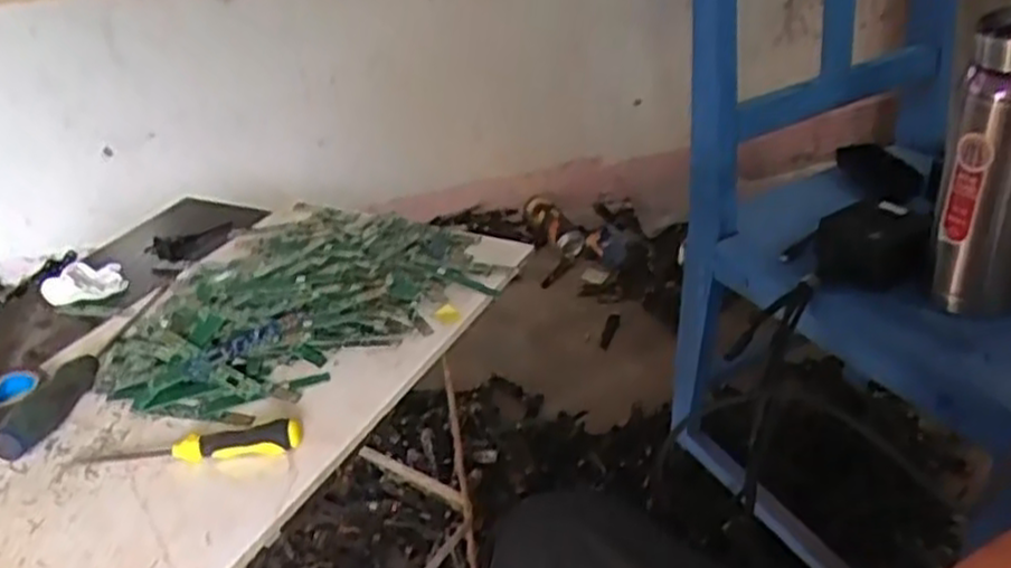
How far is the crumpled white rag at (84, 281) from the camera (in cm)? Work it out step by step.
Edge pixels: (41, 294), (128, 280)
True size across the line of sight ≈ 8.6 cm
Apparent size = √((128 - 41)² + (294 - 280)²) = 88 px
Focal length ≈ 830 px
Distance = focal length · true size / apparent size = 830 · 8.6 / 88 = 81.1 cm
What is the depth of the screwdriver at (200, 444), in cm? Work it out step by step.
Edge pixels: (71, 464), (302, 425)
True size across the line of sight ≈ 16.8 cm
Apparent size = √((302 - 71)² + (464 - 425)²) = 234 px
Distance = focal length · true size / apparent size = 830 · 16.8 / 234 = 59.6 cm
